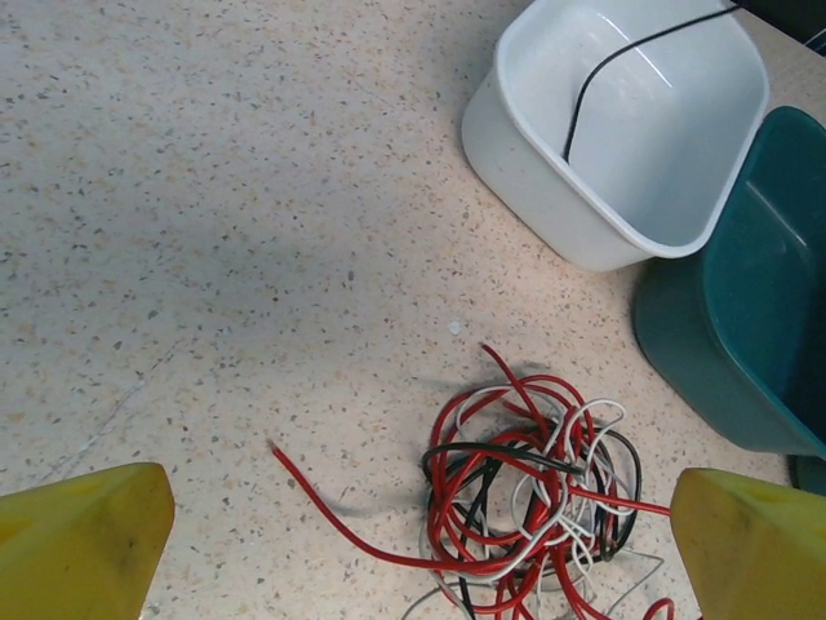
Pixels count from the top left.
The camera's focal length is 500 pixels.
On the horizontal axis of the image, the gripper is positioned relative to the white bin @ column 673, row 110 on the left.
Keeping the gripper fixed, to line up with it the teal bin @ column 755, row 342 would have to be pushed in this view to the left.
Considering only the image's vertical axis, the way the white bin @ column 673, row 110 lies from the teal bin @ column 755, row 342 is up.
